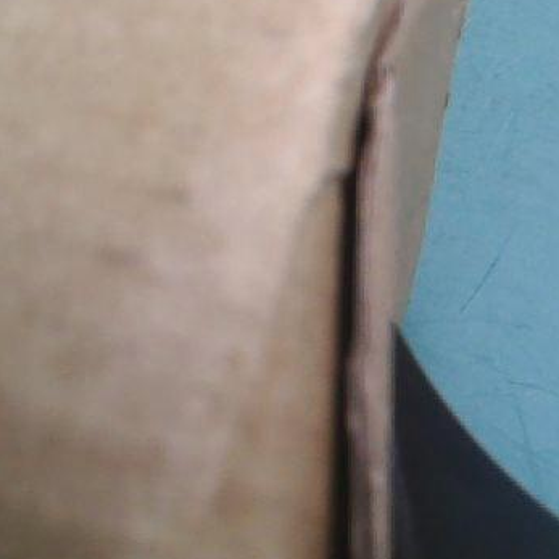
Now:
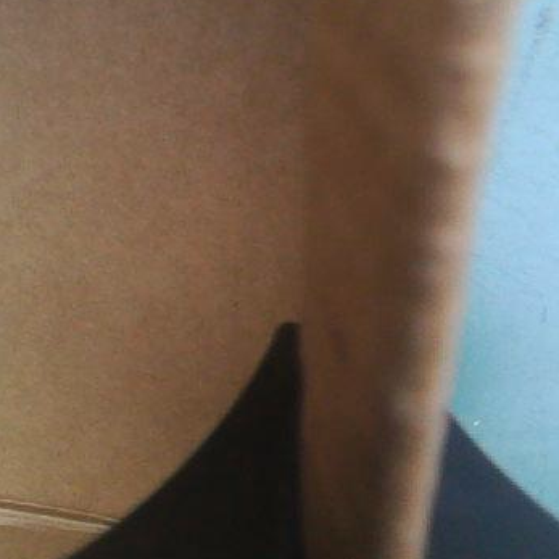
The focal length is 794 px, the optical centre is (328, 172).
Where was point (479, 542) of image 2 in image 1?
on the gripper
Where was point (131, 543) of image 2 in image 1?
on the gripper
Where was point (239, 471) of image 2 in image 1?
on the gripper
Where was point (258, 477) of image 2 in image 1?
on the gripper
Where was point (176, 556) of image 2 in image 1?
on the gripper
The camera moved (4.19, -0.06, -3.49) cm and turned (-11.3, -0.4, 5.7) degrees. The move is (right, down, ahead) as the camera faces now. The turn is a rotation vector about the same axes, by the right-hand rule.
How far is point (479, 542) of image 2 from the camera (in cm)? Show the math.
In image 1: it moves with the camera, so can't triangulate
Estimated depth ≈ 6.7 cm
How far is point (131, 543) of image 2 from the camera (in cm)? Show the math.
In image 1: it moves with the camera, so can't triangulate
Estimated depth ≈ 6.7 cm
